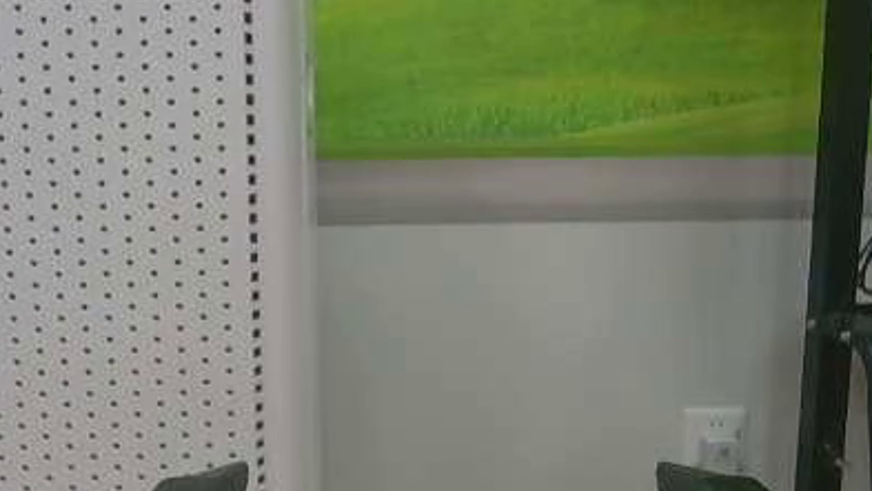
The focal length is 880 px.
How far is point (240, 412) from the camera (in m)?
0.627
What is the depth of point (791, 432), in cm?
118.8
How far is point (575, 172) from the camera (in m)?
1.128
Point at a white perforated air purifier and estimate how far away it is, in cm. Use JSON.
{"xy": [3, 245], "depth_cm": 60.2}
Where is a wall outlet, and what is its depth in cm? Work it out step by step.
Position in the image: (713, 432)
Endpoints: (684, 439), (744, 439)
Apparent size = 744 - 684 = 60 px
Real size ≈ 7.9 cm
Depth = focal length × real size / apparent size = 880 × 7.9 / 60 = 115.9 cm
